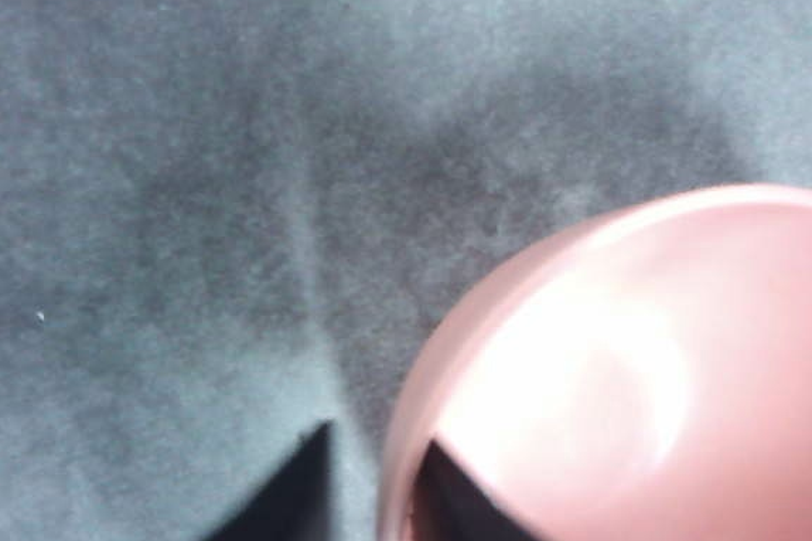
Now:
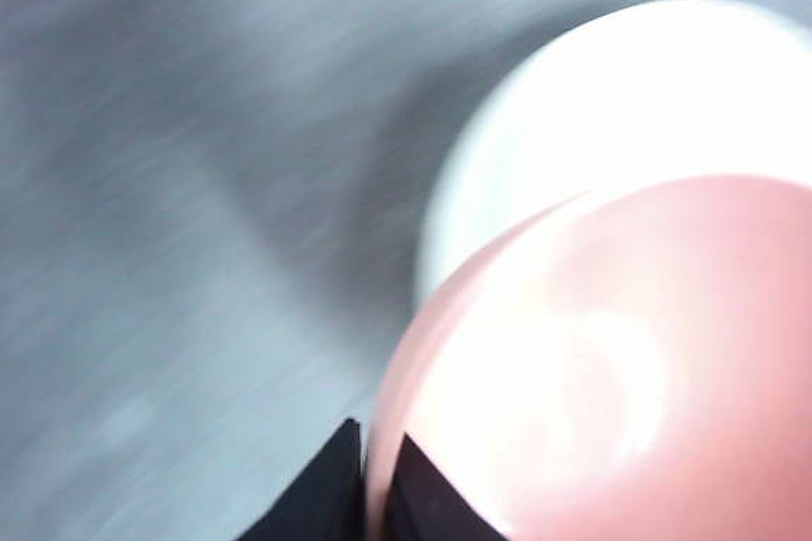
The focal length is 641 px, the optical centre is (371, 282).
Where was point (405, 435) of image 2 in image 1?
on the gripper
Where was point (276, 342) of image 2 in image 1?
[785, 156]
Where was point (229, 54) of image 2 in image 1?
out of view
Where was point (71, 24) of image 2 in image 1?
out of view
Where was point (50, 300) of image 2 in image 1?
out of view
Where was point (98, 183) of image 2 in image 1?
out of view
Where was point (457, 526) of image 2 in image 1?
on the gripper
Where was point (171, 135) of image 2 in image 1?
out of view
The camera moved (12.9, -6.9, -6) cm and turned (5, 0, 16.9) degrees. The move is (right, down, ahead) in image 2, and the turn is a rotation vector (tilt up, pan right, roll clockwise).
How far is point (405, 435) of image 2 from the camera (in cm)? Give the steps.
Match in image 1: it moves with the camera, so can't triangulate
Depth by eye ≈ 11.1 cm
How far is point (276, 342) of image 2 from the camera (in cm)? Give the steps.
Match in image 1: (785, 156)
Lens distortion: small
Corrected for the turn = (785, 156) rotated by (-5, 0, -16.9) degrees = (731, 101)
Shift in x = 731 - 276 = 455 px
Pixels from centre = 731 - 371 = 360 px
Depth = (focal length · move right - pixels from centre · move ahead) / shift = (641 · 12.9 - 360 · (-6)) / 455 = (8268.9 - (-2160)) / 455 = 10428.9 / 455 = 22.9 cm
